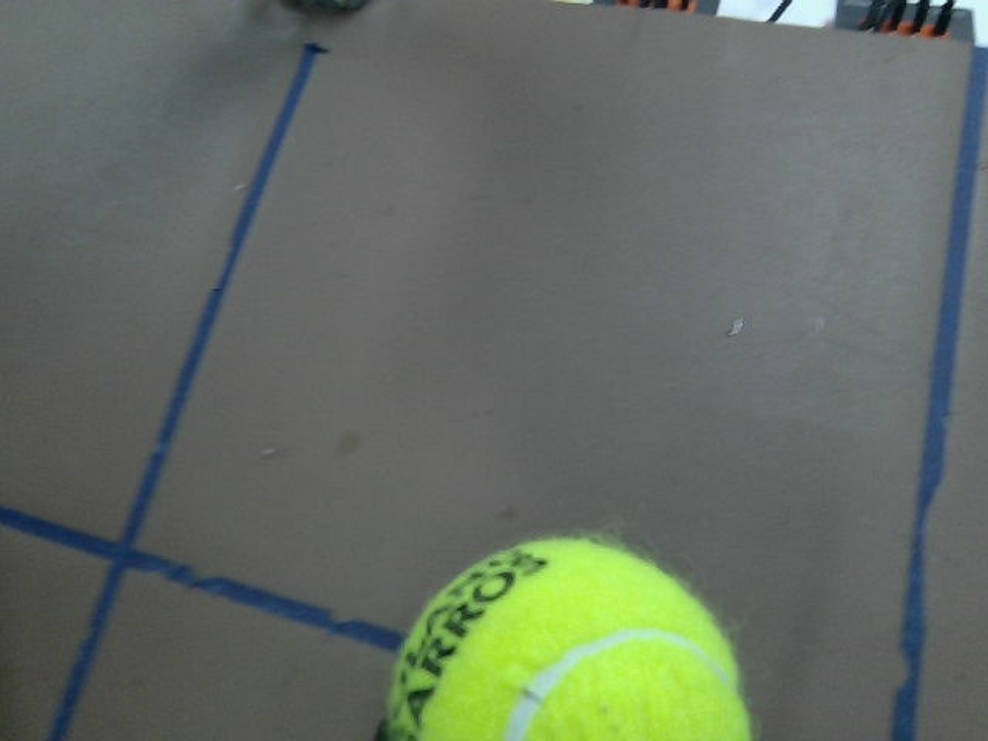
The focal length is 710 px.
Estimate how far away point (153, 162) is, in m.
0.469
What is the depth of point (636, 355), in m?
0.379
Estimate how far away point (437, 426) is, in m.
0.385
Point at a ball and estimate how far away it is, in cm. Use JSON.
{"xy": [564, 639], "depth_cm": 14.1}
